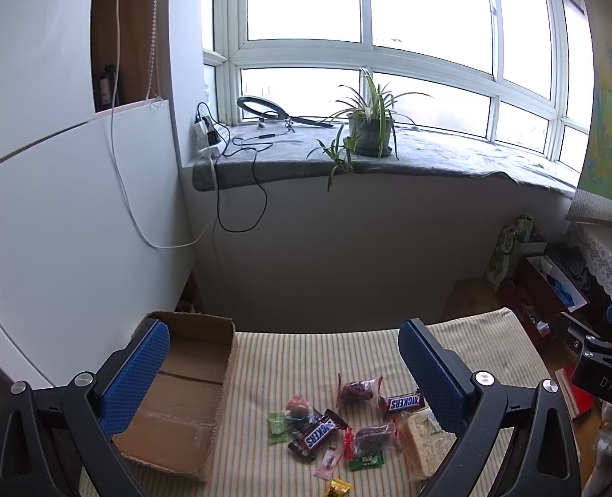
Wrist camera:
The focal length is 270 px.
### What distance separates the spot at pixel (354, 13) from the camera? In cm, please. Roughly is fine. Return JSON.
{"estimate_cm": 99}

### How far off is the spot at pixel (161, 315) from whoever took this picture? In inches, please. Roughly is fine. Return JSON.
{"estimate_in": 16}

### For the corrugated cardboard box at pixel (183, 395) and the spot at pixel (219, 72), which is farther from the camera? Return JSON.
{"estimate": "spot at pixel (219, 72)"}

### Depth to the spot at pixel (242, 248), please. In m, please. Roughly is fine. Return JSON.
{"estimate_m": 0.81}

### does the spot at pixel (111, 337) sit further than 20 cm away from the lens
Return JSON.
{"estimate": true}

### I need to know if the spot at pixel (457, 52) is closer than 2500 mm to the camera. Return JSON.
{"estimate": true}

